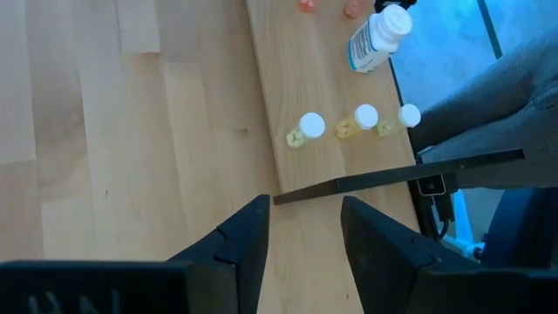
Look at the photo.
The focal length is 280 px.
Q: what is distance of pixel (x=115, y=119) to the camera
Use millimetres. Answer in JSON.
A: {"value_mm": 337}
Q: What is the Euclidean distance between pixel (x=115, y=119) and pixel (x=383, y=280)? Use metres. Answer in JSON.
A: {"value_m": 0.357}
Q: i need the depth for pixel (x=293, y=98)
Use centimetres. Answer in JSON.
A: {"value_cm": 36.6}
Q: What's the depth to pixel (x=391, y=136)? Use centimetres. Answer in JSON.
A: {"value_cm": 40.0}
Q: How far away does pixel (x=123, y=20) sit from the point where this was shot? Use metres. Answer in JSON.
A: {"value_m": 0.358}
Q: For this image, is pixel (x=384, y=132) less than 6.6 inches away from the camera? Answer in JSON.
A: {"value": false}
